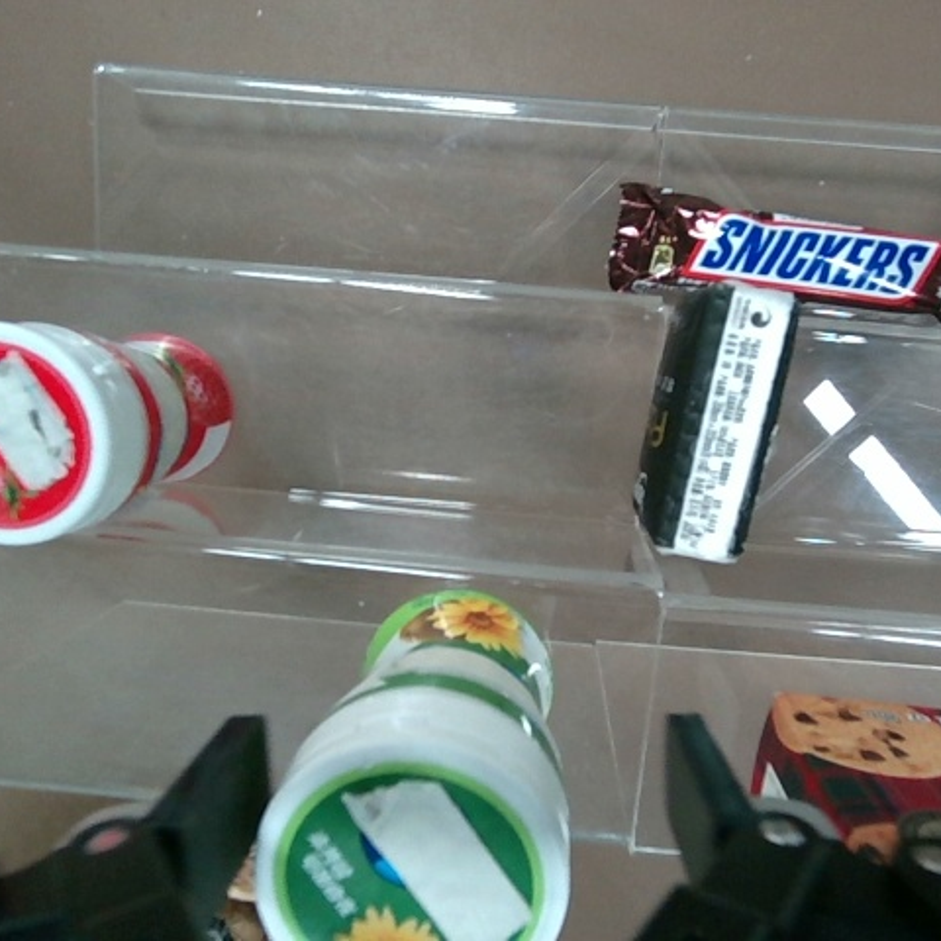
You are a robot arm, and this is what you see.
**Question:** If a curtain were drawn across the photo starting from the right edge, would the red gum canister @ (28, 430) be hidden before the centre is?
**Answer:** no

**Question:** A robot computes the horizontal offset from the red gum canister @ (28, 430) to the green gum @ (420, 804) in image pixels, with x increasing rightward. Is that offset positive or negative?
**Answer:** positive

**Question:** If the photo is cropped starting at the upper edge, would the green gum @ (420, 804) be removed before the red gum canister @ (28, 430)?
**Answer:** no

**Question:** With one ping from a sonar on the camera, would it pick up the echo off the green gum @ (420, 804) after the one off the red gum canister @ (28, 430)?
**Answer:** no

